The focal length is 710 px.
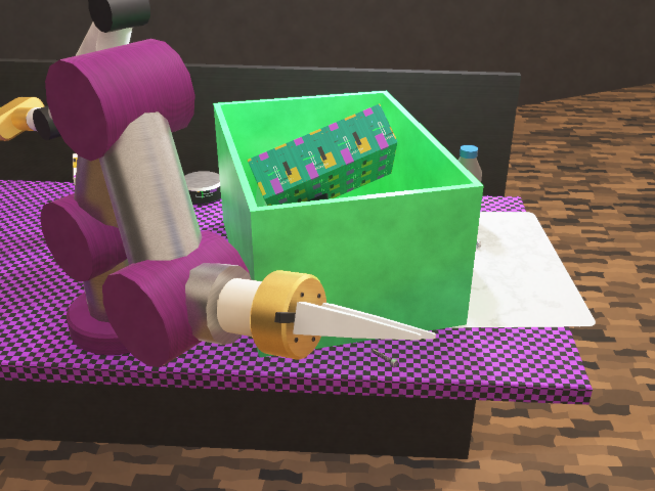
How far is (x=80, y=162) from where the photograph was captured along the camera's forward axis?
83.6 cm

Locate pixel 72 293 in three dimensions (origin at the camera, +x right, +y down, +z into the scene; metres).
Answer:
(-0.387, 0.072, 1.090)

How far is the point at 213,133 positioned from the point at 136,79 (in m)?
0.831

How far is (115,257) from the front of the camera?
0.902 meters

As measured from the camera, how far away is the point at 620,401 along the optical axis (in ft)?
7.325

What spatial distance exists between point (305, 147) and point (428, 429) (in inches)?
48.45

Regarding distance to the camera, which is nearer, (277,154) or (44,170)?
(277,154)

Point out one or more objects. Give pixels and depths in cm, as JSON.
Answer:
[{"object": "can", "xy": [204, 187], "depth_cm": 133.1}, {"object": "box", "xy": [328, 160], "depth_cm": 97.6}]

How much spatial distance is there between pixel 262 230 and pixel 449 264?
265 mm

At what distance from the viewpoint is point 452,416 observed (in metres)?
1.951

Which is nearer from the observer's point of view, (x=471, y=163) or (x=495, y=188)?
(x=471, y=163)

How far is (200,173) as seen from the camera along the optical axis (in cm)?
138.6

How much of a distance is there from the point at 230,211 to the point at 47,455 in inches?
51.78

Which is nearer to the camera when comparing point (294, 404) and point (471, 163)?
point (471, 163)

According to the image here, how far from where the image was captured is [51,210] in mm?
889

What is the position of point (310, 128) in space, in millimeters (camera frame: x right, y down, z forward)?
(-29, -203, 1233)

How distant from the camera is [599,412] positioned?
2189mm

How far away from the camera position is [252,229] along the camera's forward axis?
857 millimetres
